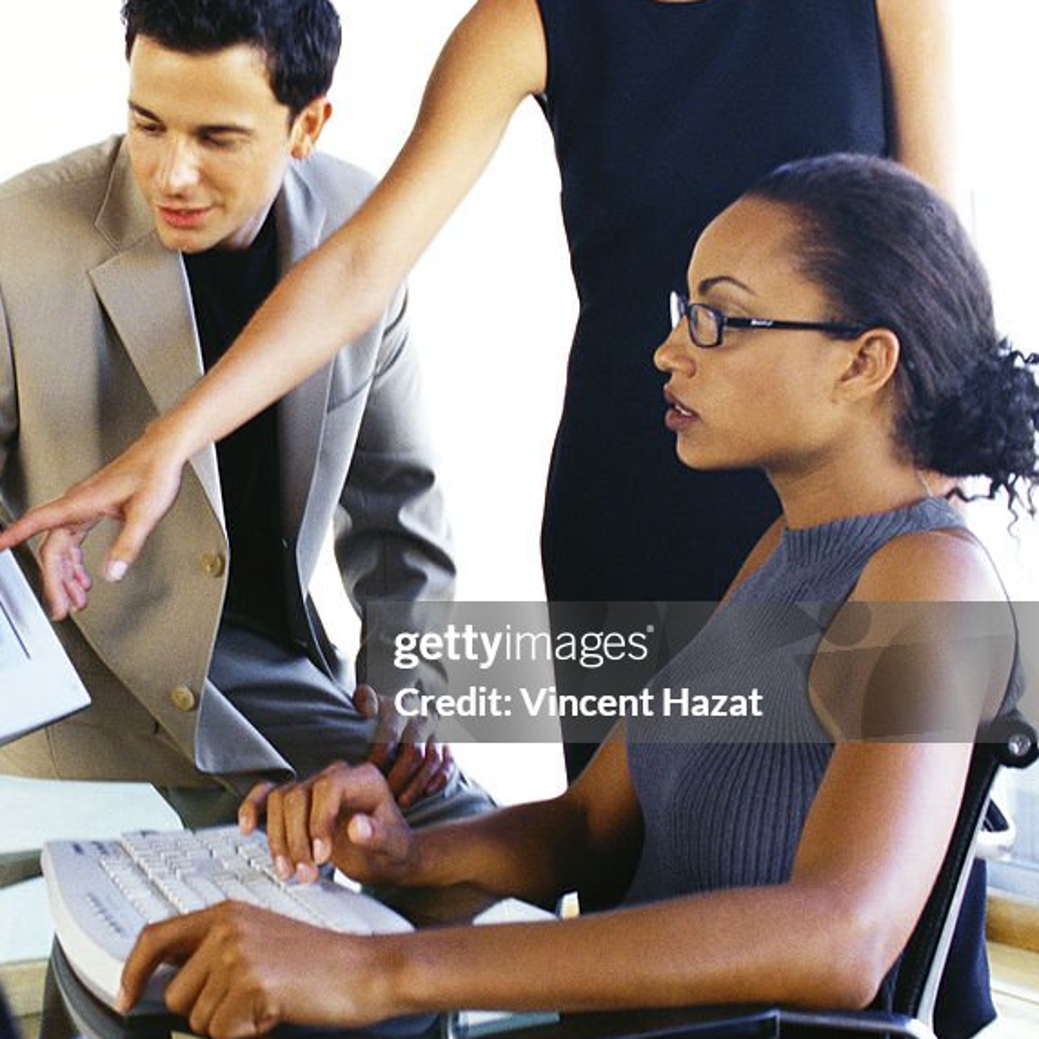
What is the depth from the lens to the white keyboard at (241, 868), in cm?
125.4
